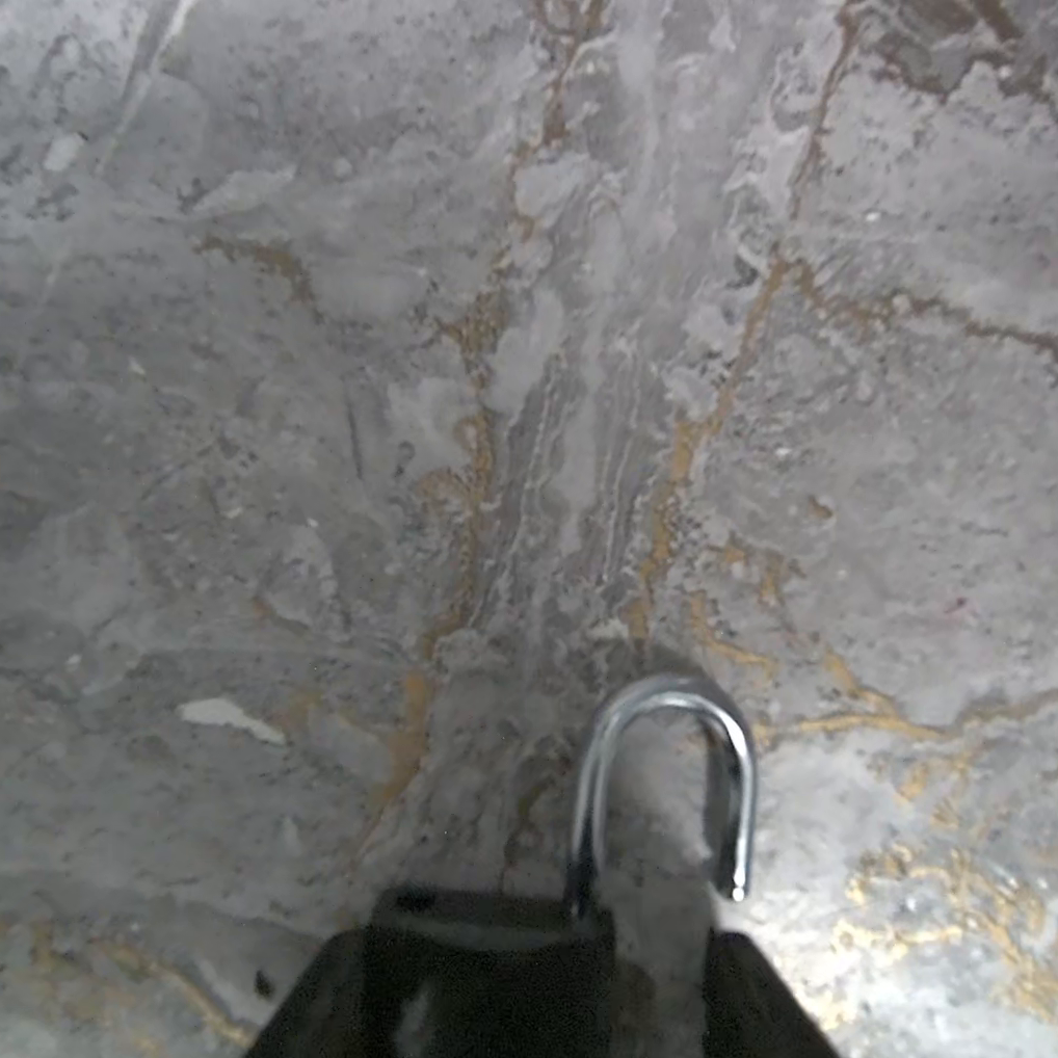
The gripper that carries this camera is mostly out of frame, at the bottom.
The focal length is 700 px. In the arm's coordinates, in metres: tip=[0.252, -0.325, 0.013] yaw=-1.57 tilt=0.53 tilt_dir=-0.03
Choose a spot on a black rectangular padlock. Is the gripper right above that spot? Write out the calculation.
Black rectangular padlock: pixel (491, 1035)
Where the gripper would land: (538, 987)
Error right in the picture ≈ -0.006 m
Error up in the picture ≈ -0.001 m
Picture right, in the arm's axes = (cos(yaw), sin(yaw)) = (cos(-1.57), sin(-1.57)) = (0.001, -1.000)
Picture up, in the arm's axes = (-sin(yaw), cos(yaw)) = (1.000, 0.001)
Move = error right × picture right + error up × picture up = -0.006 × (0.001, -1.000) + (-0.001) × (1.000, 0.001) = (-0.001, 0.006) m
New position = tip + move = (0.252, -0.325) + (-0.001, 0.006) = (0.251, -0.319) m
Length of the move = √((-0.001)² + 0.006²) = 0.006 m
Lined up (within 0.02 m)? 0.006 < 0.02, so yes
